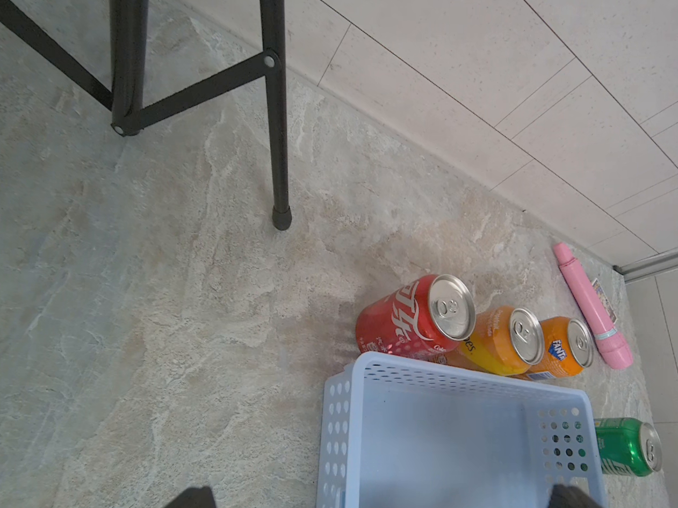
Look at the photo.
If the red can at column 418, row 324 and the orange can at column 568, row 337 swapped places, which one would move rightward in the picture, the red can at column 418, row 324 or the orange can at column 568, row 337? Format: JSON
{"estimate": "the red can"}
Imagine showing someone this image flipped left-to-right; which object would they see farther right, the green can at column 629, row 440 or the red can at column 418, row 324? Format: JSON
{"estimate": "the red can"}
Tapping the orange can at column 568, row 337 on its right edge sends it which way, away from the centre or toward the centre of the image? Format: JSON
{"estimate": "toward the centre"}
To push the light-blue perforated plastic basket at column 450, row 447 off the nearer of the photo's left and right edges, which side of it do I poke, left or right? Format: JSON
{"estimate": "left"}
Gust hitting the green can at column 629, row 440 on its centre-facing side: would it move right or left in the photo? Format: JSON
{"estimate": "right"}
